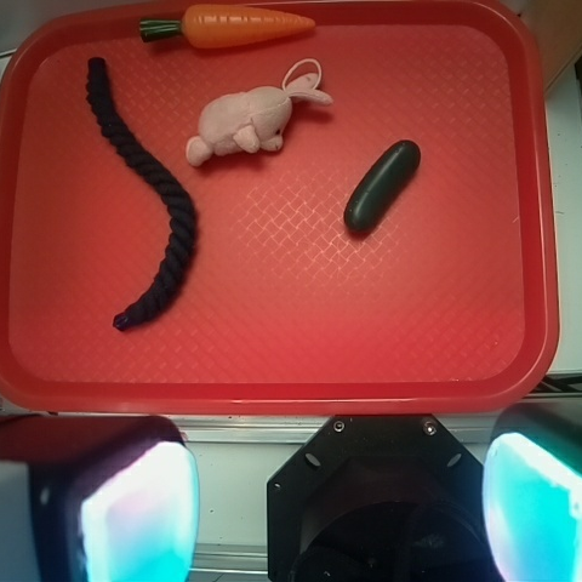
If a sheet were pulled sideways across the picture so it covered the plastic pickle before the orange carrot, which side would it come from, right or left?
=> right
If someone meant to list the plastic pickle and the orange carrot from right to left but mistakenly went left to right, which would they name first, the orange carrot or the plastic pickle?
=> the orange carrot
